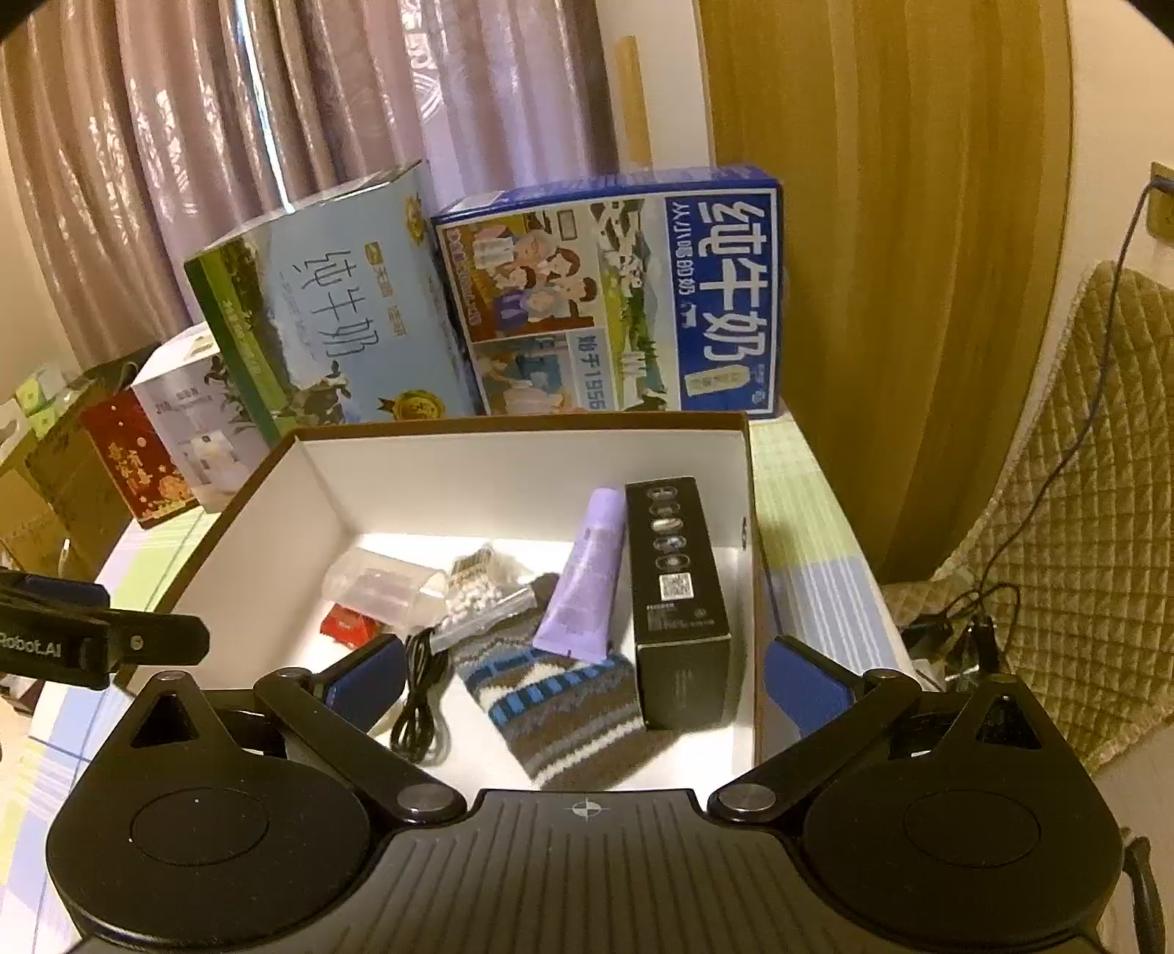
End to end, the black carton located at [679, 607] spans about 14.6 cm.
The purple tube located at [577, 621] lies at a distance from the black carton located at [679, 607] of about 9.3 cm.
To fit around the black carton located at [679, 607], the fingers should spread 4.3 cm.
The purple tube located at [577, 621] lies at roughly 32.7 cm from the camera.
The black carton located at [679, 607] is at a depth of 25.1 cm.
